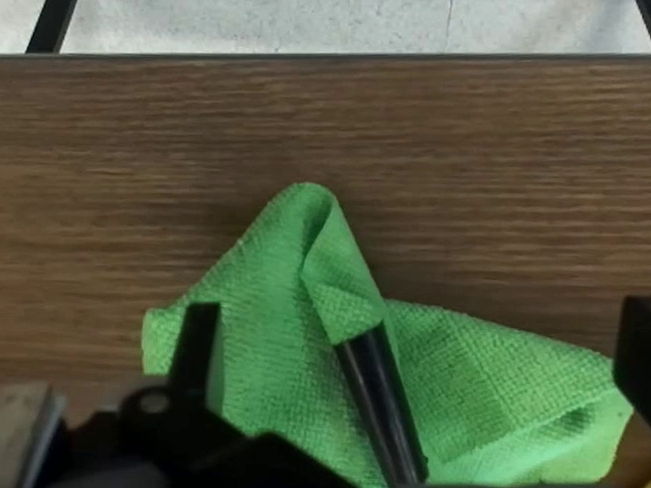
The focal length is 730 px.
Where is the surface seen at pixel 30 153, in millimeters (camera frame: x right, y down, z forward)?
(-98, -30, 238)

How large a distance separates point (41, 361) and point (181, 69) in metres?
0.12

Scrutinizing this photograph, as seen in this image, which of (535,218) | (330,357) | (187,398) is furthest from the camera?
(535,218)

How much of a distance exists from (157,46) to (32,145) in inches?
28.53

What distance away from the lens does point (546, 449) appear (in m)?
0.23

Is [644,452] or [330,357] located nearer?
[330,357]

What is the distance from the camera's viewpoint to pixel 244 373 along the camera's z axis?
0.21 metres

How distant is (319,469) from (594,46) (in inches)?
35.69

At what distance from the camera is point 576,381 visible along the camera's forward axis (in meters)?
0.23

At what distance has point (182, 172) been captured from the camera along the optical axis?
23.8 centimetres

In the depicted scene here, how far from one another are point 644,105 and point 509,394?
0.10 m

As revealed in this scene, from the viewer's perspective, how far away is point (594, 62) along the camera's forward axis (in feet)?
0.73

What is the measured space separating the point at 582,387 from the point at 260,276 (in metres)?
0.10

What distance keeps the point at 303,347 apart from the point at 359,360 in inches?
0.73

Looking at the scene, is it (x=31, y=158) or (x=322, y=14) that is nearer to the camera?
(x=31, y=158)

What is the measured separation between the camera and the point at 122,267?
249 mm

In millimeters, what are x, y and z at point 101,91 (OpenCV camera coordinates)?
(-72, -49, 231)

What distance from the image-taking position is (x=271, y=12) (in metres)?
0.90

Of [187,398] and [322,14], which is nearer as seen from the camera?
[187,398]

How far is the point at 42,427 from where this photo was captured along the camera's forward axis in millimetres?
104

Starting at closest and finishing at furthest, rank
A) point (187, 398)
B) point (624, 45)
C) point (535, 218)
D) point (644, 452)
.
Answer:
point (187, 398) → point (535, 218) → point (644, 452) → point (624, 45)

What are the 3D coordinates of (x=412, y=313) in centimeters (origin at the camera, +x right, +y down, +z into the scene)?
(2.8, 2.3, 23.6)

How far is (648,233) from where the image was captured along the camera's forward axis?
23.8 centimetres
